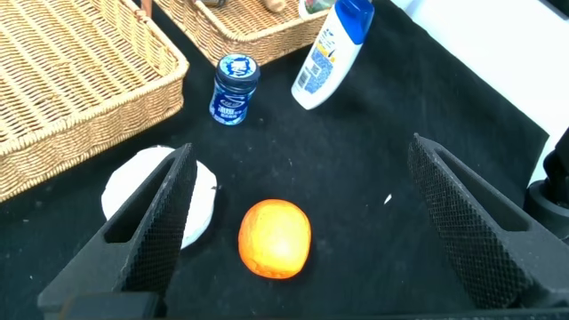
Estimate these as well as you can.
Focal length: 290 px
Operator: Give me the range from the camera to the surface at (225, 35).
Robot: About 37.1 cm
Operator: If I'm looking through this camera, how far away is the surface at (104, 76)?
Robot: About 34.6 cm
Operator: If I'm looking through this camera, how far away is the surface at (265, 216)?
Robot: About 26.6 cm
Operator: Depth estimate for the surface at (295, 99), please.
Robot: About 44.4 cm
Operator: I need to know which is nearer the camera, the surface at (21, 84) or the surface at (540, 97).
Robot: The surface at (21, 84)
